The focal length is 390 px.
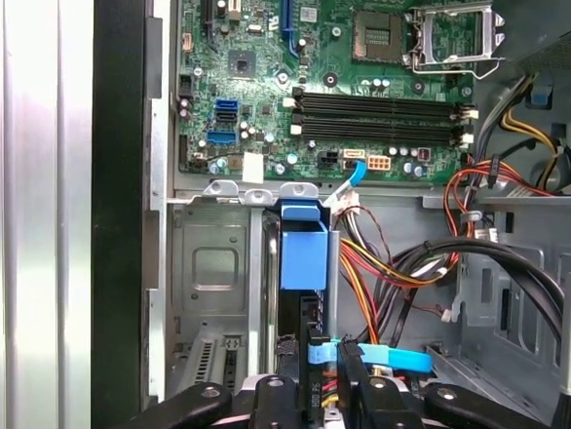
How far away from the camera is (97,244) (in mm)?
149

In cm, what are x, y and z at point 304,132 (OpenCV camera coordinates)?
(1.5, -6.6, 30.8)

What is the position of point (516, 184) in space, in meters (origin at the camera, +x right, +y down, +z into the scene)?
(0.180, -0.023, 0.295)

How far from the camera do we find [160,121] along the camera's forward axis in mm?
157

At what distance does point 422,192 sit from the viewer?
1.099 ft

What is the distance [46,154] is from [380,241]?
286mm

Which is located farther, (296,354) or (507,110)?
(507,110)

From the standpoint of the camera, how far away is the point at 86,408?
0.15 meters

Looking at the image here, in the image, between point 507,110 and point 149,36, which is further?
point 507,110

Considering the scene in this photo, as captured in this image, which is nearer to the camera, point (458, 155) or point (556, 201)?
point (556, 201)

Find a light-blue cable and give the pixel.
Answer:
(391,357)

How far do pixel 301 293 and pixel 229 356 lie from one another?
131 millimetres

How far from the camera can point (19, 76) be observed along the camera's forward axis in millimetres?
306

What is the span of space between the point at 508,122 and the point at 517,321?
0.558ft

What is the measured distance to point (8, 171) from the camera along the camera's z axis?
30.9 centimetres

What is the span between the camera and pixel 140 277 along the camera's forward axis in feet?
0.50

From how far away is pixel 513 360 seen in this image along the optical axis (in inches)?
10.81

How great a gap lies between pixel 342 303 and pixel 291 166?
0.417 ft
